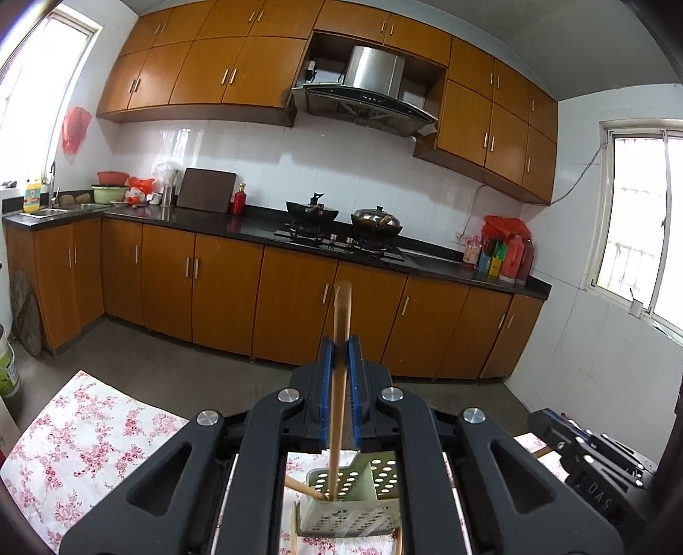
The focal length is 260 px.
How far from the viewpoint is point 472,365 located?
1576mm

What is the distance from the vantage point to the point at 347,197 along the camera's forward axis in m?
1.75

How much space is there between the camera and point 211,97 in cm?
115.1

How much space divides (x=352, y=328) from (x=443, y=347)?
59.5cm

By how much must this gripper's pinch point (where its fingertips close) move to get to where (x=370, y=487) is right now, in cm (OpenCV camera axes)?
(3.0, 17.1, 6.6)

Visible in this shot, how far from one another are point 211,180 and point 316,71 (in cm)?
108.4

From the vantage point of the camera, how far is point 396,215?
181.4 centimetres

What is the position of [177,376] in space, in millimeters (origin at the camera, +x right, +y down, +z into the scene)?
(-862, 524, 1130)

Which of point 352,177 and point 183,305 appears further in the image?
point 352,177

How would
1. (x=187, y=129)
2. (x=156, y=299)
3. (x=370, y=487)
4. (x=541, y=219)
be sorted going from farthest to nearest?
(x=541, y=219) > (x=187, y=129) > (x=156, y=299) > (x=370, y=487)

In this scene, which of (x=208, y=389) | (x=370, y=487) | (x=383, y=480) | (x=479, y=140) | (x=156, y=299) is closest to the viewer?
(x=370, y=487)

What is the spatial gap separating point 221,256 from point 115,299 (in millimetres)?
893

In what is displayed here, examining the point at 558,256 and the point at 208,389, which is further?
the point at 558,256

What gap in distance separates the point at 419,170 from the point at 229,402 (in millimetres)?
1891

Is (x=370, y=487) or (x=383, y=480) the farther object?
(x=383, y=480)

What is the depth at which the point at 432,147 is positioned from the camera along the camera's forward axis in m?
1.40

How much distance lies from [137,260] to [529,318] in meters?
2.57

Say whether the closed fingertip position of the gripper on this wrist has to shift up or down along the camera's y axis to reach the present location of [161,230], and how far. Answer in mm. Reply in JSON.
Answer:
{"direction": "up", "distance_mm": 284}

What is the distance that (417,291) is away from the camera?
4.525 feet

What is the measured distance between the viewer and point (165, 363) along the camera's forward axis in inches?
46.48

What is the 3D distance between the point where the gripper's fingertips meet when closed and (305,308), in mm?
1240

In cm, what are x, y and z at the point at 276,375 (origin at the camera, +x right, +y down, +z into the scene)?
(-36.7, 56.0, 140.4)

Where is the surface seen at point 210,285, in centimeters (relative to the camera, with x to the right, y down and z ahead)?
(-68.6, 4.2, 126.8)

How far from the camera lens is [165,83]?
106.6 centimetres

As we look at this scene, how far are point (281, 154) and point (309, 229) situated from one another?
0.63m

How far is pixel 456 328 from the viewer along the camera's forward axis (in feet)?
4.82

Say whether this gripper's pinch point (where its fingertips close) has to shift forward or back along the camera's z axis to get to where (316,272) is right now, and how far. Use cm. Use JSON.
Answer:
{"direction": "forward", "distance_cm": 117.3}
